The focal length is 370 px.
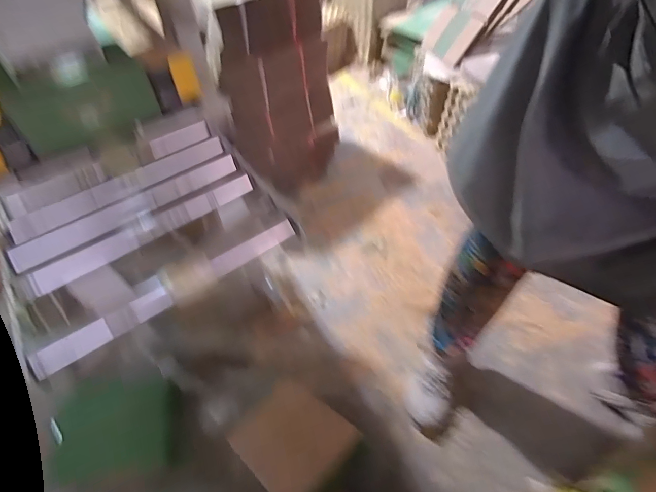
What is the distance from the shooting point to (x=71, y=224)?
1.608ft

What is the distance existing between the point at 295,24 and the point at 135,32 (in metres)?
0.73

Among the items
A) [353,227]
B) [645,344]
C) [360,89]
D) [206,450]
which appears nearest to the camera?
[645,344]

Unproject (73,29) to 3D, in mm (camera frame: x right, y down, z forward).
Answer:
(-379, -322, 546)

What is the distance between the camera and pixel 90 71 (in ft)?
1.85

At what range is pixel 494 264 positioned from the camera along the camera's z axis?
24.10 inches

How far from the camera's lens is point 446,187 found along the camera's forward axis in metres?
1.44

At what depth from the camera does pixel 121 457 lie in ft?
2.75

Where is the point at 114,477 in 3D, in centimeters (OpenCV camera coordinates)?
(-47.4, 51.5, 81.6)

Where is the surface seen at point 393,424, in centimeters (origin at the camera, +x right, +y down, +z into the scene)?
(15.4, 42.0, 86.3)

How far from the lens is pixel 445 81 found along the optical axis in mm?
1487

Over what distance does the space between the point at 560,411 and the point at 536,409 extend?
5.7cm

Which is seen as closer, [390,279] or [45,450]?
[45,450]

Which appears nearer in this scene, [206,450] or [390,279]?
[206,450]

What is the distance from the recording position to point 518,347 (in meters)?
1.02

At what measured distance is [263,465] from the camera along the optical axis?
2.553 ft

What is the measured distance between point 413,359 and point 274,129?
101.6cm

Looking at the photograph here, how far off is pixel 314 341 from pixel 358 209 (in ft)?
1.83

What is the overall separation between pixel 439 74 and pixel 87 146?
1329mm

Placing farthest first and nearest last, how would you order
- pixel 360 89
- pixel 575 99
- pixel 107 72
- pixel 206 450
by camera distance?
1. pixel 360 89
2. pixel 206 450
3. pixel 107 72
4. pixel 575 99

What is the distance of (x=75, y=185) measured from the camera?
0.55 metres

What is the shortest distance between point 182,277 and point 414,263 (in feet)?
2.94

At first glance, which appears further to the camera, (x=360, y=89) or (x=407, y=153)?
(x=360, y=89)
